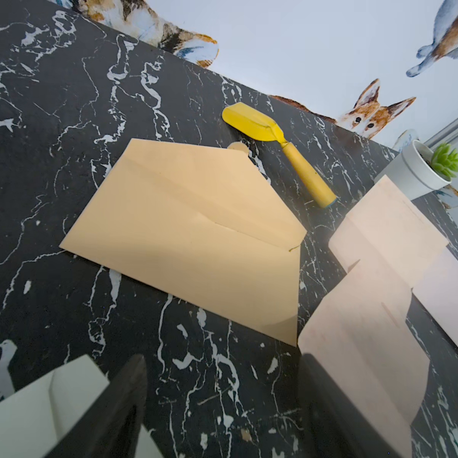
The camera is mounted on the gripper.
Is the tan envelope near (191, 237) left or right of the robot hand? Use a full sentence.

To grasp the tan envelope near (191, 237), the jaws have to slide left.

How far is the tan envelope near (191, 237) in front of your fingers, counting only the direction they point? In centimetres, please. Use a full sentence.

Looking down the gripper's axis, the fingertips are behind the tan envelope near (191, 237) by 15.1cm.

